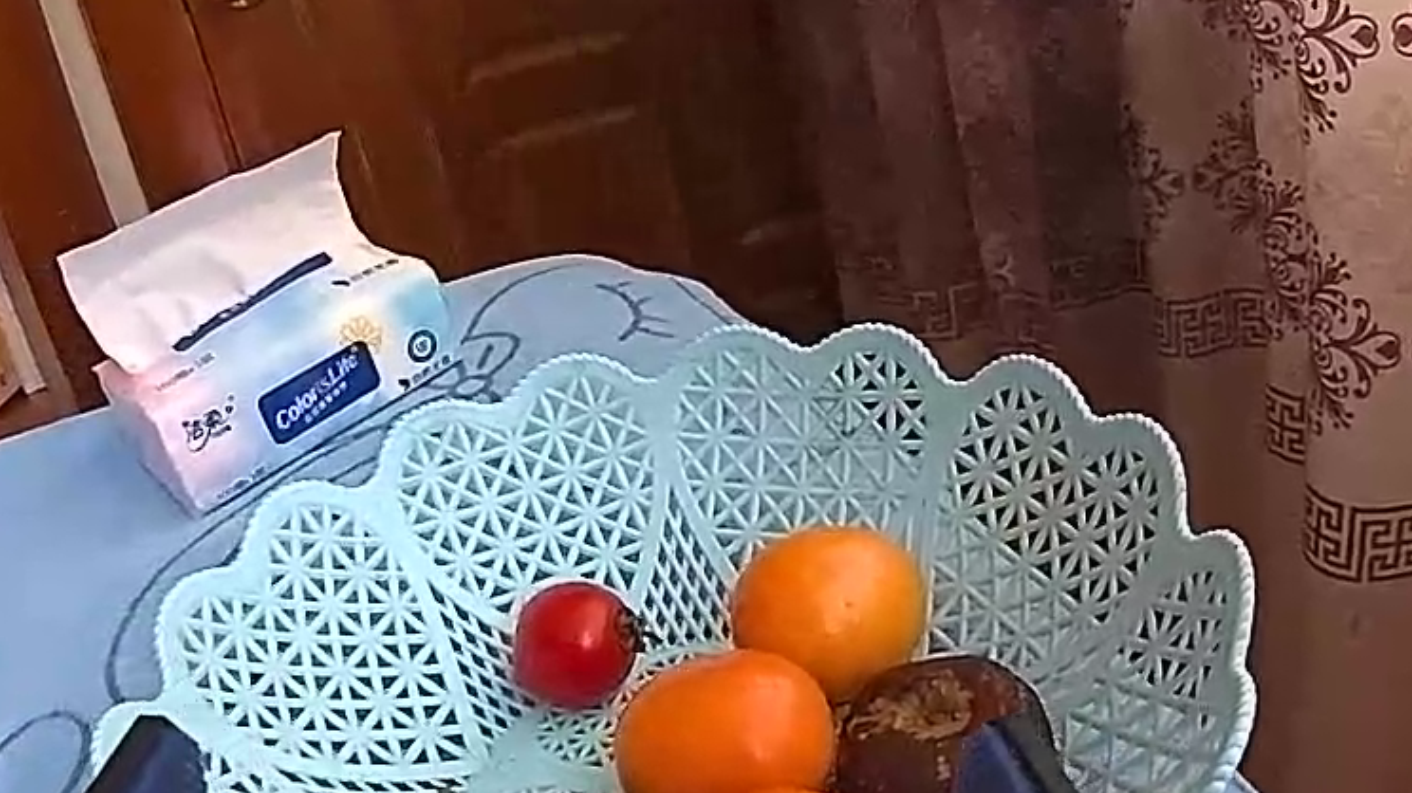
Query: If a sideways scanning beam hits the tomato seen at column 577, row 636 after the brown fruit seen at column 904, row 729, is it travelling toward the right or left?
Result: Left
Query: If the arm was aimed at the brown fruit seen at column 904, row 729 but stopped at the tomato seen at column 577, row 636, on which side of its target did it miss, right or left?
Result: Left
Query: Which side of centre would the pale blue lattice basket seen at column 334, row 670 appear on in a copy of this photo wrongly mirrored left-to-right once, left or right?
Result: Right
